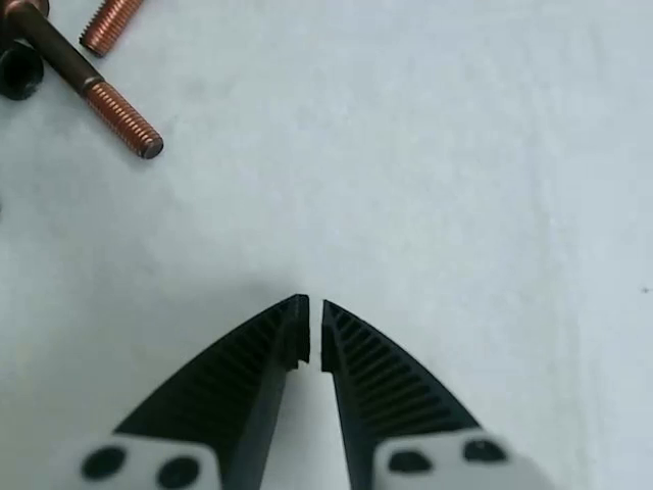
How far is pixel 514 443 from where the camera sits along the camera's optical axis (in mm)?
134

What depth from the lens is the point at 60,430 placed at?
134mm

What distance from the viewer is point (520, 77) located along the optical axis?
150mm

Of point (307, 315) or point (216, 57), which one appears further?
point (216, 57)

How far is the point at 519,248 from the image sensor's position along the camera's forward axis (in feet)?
0.47

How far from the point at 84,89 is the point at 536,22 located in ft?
0.48

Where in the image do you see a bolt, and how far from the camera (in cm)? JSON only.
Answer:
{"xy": [87, 86], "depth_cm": 14.2}

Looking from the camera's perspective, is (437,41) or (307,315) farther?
(437,41)

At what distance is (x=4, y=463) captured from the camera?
13.3 cm

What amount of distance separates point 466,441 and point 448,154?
9.3 cm

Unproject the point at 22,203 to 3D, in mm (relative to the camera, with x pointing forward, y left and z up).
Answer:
(145, 99, 13)

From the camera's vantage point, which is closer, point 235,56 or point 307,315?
point 307,315

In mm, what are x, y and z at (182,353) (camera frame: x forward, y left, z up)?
(138, 46, -32)

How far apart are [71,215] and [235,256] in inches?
2.08

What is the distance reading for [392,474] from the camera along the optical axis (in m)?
0.07

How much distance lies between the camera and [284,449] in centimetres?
13.4

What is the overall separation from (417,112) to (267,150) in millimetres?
50

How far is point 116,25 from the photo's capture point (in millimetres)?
149

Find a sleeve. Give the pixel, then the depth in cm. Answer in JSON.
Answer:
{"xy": [18, 75], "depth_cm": 14.2}
